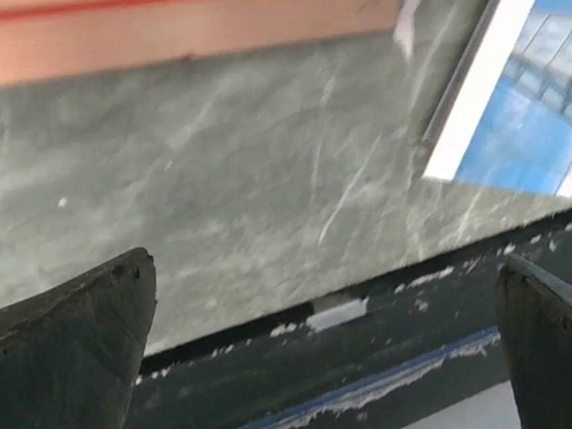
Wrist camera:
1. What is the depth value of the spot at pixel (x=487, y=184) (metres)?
About 0.232 metres.
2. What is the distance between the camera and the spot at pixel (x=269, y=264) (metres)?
That's 0.238 metres.
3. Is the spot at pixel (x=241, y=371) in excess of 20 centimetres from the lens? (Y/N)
Y
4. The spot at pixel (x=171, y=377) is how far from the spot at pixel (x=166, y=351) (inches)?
About 0.6 inches.
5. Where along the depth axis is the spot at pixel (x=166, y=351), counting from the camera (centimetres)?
24.8 centimetres, roughly.
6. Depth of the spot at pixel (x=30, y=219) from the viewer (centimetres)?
Maybe 19.2 centimetres.
